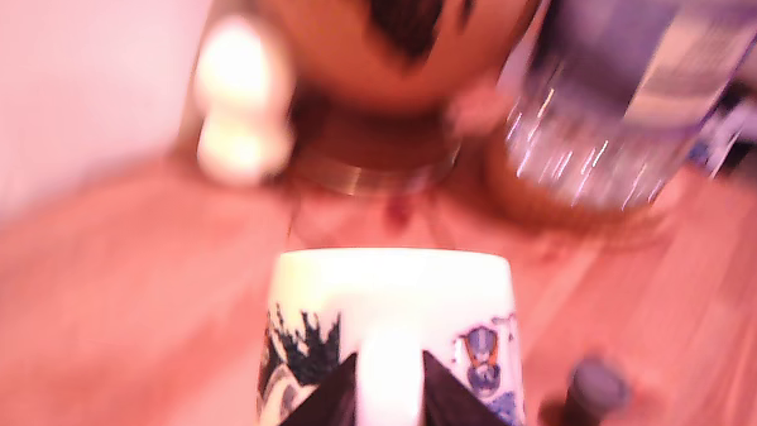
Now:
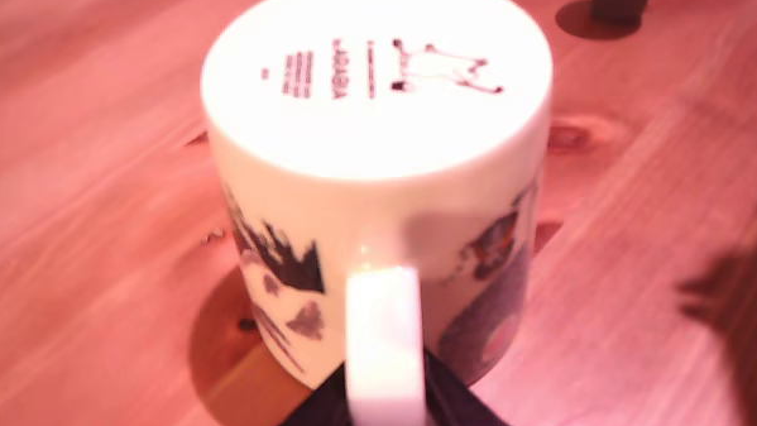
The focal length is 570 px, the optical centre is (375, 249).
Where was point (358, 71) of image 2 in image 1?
out of view
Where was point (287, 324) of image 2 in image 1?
out of view
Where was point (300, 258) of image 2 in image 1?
moved
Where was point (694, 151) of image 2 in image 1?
out of view
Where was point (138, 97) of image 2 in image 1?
out of view
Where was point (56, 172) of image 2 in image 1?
out of view
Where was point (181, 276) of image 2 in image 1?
out of view
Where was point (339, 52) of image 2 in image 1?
out of view
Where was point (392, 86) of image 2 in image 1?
out of view
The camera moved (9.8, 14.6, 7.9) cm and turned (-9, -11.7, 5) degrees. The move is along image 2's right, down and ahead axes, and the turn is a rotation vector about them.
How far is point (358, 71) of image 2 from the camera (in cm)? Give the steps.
Match in image 1: out of view, so can't triangulate
Depth ≈ 10.6 cm
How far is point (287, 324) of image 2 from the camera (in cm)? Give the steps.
Match in image 1: out of view, so can't triangulate
Depth ≈ 12.6 cm
